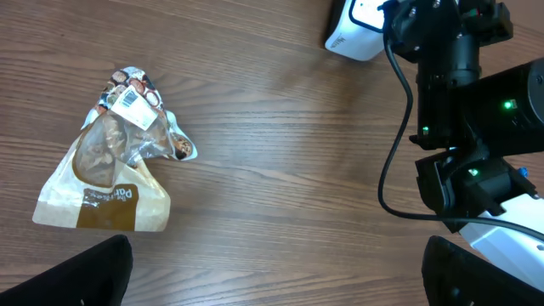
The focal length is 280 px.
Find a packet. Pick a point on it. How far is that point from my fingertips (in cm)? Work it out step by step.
Where the fingertips would meet: pixel (270, 251), depth ≈ 9.5 cm
Packet: pixel (103, 192), depth ≈ 34.4 cm
Ahead = object depth - fingertip depth = 34.4 - 9.5 = 24.9 cm
Right of the fingertips ≈ -21.2 cm
Down from the fingertips ≈ 1.4 cm
Distance = sqrt(ahead^2 + right^2 + down^2) = sqrt(24.9^2 + (-21.2)^2 + 1.4^2) = 32.7 cm
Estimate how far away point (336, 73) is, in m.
0.477
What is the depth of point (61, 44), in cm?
37.2
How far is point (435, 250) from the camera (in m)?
0.087
